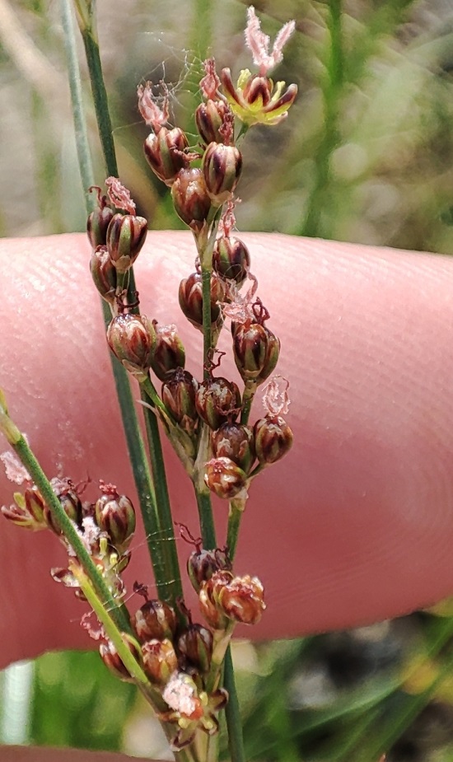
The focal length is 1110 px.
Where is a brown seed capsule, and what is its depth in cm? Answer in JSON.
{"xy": [133, 342], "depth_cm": 4.6}
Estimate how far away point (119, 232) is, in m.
0.045
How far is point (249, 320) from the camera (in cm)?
4.6
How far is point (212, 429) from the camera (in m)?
0.046
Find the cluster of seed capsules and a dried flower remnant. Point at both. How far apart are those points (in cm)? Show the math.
Cluster of seed capsules: at (226, 298), depth ≈ 4.8 cm
Dried flower remnant: at (259, 85), depth ≈ 4.5 cm
Gap in the image plane ≈ 0.9 cm
Depth gap = 4.8 - 4.5 = 0.3 cm
Total distance = √(gap in the image plane² + depth gap²) = √(0.9² + 0.3²) = 0.9 cm
